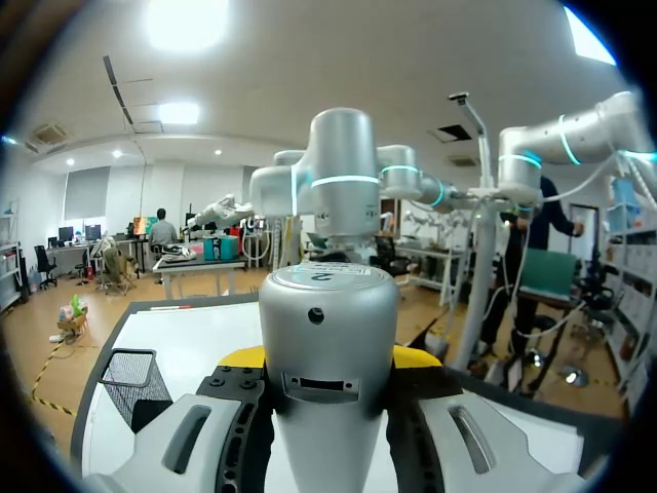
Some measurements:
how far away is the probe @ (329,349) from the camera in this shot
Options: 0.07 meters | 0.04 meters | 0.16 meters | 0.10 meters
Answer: 0.07 meters
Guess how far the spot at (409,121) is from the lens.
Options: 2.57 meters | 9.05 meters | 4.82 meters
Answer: 2.57 meters
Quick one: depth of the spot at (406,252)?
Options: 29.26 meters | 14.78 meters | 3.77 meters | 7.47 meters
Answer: 3.77 meters
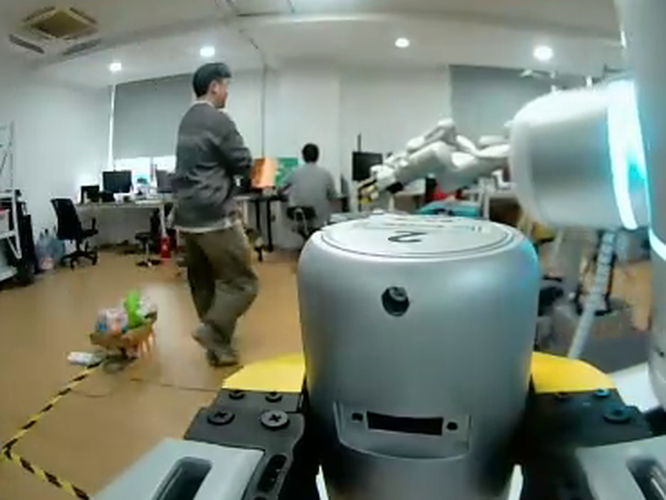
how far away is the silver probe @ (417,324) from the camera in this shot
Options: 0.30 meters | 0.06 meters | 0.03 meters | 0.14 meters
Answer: 0.06 meters
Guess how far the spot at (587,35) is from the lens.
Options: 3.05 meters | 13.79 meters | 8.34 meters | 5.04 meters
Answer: 3.05 meters
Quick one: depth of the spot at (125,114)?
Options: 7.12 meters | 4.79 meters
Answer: 4.79 meters
